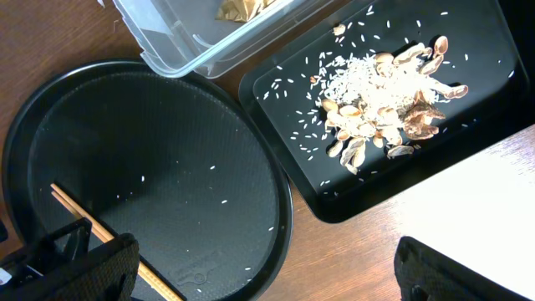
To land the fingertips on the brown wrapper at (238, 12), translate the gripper 3 cm to the left, 8 cm up and 22 cm forward.
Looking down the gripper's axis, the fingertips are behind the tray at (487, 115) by 21 cm.
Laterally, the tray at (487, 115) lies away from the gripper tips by 24 cm to the right.
